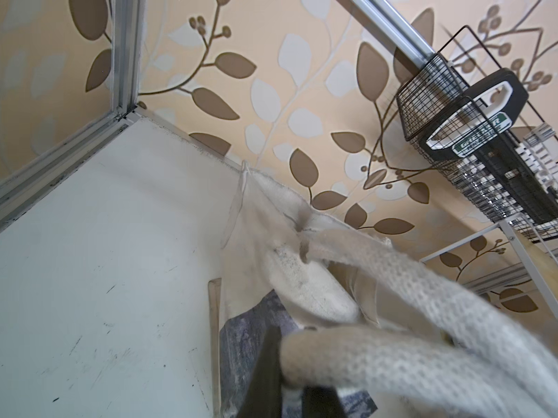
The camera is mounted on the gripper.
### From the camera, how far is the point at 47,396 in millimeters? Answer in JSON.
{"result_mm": 278}

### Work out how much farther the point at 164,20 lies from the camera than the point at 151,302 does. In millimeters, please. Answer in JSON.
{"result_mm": 89}

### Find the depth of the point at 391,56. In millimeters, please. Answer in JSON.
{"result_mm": 413}

